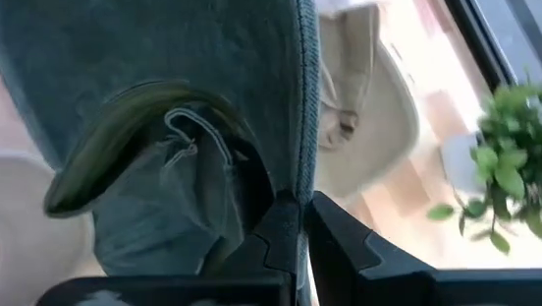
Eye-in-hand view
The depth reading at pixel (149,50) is one hundred sixty-nine millimetres.
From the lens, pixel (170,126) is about one hundred seventy-nine millimetres away.
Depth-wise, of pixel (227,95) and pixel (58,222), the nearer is pixel (227,95).
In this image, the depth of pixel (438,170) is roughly three hundred eighty millimetres.
